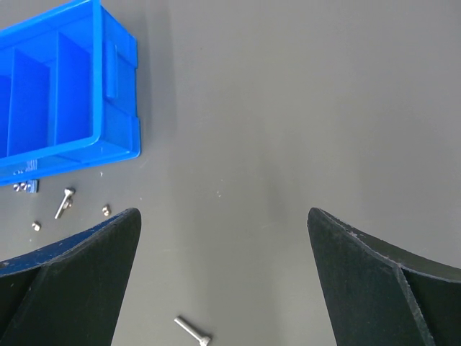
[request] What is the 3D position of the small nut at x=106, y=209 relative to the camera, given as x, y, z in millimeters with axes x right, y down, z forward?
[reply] (-170, 47, 385)
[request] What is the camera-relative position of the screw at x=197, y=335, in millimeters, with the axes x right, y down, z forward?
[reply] (-37, 182, 319)
